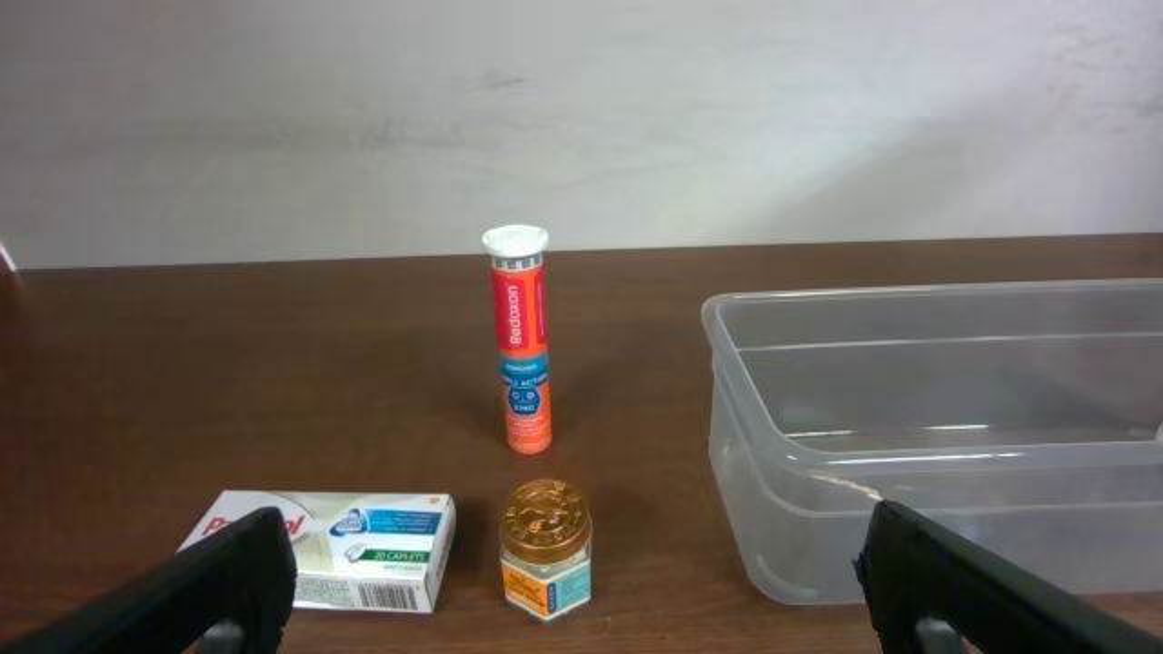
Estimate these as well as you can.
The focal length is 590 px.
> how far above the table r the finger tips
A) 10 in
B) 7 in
B
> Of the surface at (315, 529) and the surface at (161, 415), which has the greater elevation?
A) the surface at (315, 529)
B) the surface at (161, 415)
A
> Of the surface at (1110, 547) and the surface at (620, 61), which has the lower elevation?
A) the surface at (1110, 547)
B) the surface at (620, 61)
A
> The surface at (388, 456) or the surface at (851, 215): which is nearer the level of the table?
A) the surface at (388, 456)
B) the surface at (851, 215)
A
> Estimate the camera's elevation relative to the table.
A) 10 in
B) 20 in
A
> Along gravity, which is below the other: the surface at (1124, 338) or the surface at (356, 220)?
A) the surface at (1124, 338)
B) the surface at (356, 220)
B
